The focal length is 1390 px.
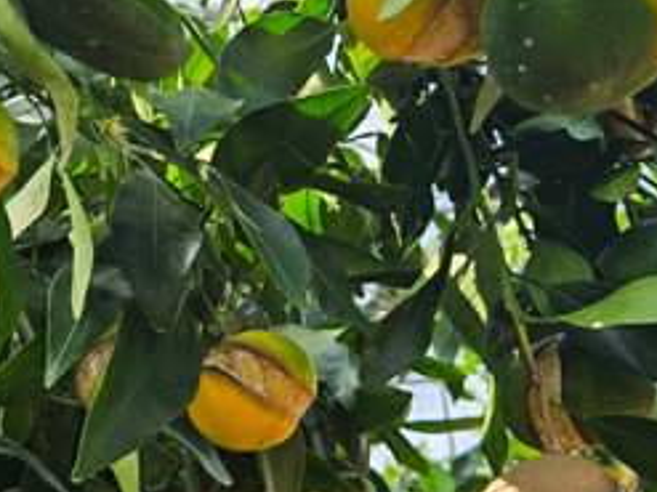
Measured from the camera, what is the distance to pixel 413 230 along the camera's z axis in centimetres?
71

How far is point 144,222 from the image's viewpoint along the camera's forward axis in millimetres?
485

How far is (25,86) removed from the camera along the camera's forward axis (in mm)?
491

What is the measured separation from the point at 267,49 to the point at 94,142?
0.11 metres

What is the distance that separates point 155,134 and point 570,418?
215mm

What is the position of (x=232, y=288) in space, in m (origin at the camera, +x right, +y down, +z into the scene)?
(-0.05, 0.02, 0.72)

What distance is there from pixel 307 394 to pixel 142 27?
212mm

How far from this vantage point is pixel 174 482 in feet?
2.34

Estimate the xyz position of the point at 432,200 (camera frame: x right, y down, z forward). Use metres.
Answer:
(0.05, -0.02, 0.70)

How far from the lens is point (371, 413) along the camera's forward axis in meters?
0.79

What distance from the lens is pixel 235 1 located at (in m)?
0.59

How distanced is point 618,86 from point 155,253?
0.55ft

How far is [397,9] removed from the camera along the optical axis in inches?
17.0

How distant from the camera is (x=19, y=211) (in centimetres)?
48

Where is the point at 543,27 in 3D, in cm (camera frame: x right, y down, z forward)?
(7, -7, 46)

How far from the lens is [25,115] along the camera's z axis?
579mm
